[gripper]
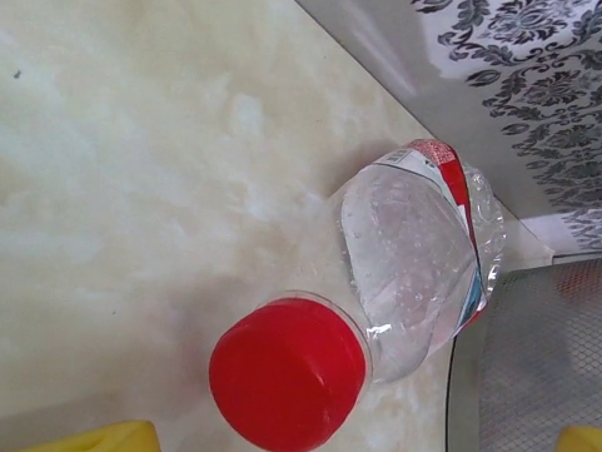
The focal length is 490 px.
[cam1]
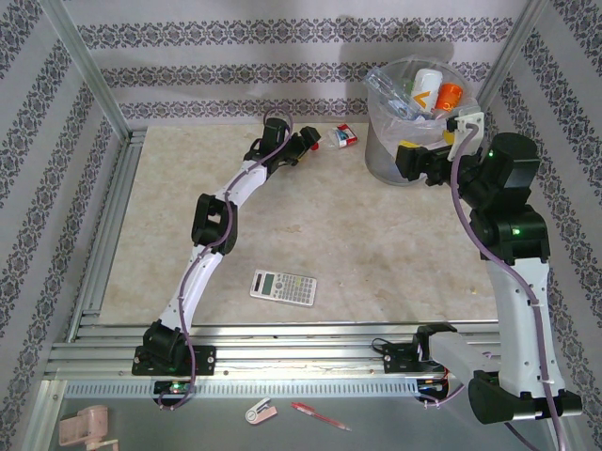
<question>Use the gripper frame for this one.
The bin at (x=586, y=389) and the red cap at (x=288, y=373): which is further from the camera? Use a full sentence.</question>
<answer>Between the bin at (x=586, y=389) and the red cap at (x=288, y=373), the more distant from the lens is the bin.</answer>
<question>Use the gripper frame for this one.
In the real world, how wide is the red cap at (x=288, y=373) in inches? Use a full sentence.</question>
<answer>Width-wise, the red cap at (x=288, y=373) comes in at 1.3 inches.</answer>
